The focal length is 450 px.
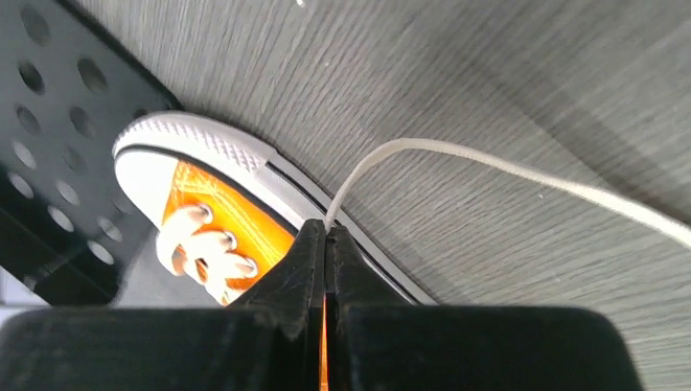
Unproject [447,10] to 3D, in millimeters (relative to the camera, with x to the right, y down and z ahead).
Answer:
(31, -56, 135)

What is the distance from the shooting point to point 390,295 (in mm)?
87

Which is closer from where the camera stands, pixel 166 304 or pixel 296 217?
pixel 296 217

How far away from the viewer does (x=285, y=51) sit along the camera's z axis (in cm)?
18.0

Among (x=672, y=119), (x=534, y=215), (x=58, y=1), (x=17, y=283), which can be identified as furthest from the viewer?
(x=17, y=283)

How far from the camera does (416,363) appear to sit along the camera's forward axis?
32mm

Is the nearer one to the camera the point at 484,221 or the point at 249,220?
the point at 484,221

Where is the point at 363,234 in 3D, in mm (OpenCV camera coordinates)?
(9, 19, 221)

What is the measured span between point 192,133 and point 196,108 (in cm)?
3.2

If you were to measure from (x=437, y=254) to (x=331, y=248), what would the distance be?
0.096 meters

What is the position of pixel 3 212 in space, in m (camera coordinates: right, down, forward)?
(-0.312, 0.016, 0.403)

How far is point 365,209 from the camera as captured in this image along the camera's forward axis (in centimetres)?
21.1

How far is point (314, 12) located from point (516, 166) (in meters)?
0.090

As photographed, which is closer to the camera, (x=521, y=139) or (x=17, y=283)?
(x=521, y=139)

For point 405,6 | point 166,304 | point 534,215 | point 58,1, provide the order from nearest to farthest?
point 405,6 < point 534,215 < point 58,1 < point 166,304

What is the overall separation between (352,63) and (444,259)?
3.71 inches

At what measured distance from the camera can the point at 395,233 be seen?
0.210 meters

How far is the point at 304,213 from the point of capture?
0.208 meters

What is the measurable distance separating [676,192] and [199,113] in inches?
8.30

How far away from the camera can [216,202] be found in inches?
8.31

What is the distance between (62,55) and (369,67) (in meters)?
0.204

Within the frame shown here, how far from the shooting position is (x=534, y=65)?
0.428ft

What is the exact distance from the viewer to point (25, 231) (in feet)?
1.327
